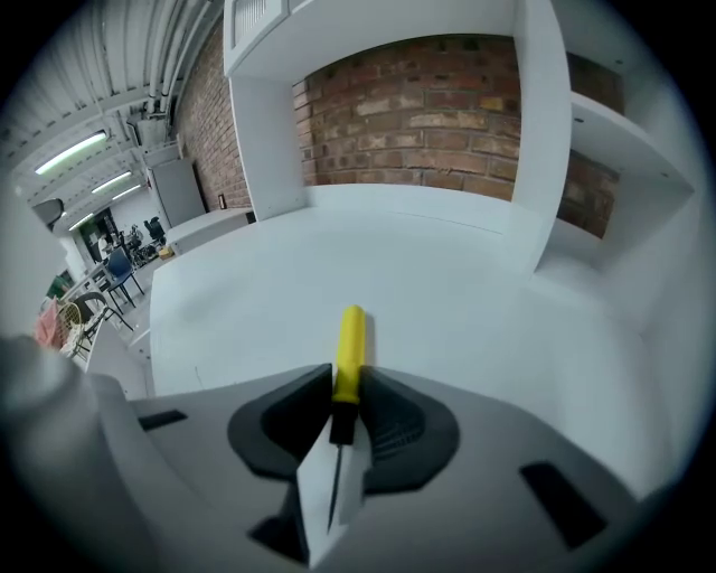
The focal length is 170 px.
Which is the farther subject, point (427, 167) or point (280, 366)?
point (427, 167)

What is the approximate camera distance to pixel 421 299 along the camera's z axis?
0.601 ft

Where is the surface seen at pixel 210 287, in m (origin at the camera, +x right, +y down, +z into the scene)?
(-0.220, 0.003, 0.225)

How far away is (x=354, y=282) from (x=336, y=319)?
2.53 inches

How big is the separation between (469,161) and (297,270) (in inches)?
20.33

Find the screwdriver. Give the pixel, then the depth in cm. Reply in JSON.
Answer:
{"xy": [349, 347], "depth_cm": 12.0}

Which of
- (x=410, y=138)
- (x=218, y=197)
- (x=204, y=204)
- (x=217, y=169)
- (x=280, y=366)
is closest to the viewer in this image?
(x=280, y=366)

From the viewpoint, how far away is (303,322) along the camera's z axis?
0.540 ft

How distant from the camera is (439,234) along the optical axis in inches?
13.06

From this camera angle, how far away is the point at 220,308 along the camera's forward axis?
18.5cm

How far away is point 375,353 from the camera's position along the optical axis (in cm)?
13.5

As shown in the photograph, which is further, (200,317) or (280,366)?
(200,317)

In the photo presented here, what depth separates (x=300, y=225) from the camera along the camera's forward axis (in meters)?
0.438

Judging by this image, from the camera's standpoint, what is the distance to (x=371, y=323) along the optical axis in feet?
0.525

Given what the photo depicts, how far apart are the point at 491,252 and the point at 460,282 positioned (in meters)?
0.153

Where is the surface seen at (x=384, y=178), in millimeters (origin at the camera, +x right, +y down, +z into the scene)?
(119, -359, 506)

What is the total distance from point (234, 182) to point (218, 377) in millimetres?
1546

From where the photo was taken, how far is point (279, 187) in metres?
0.542
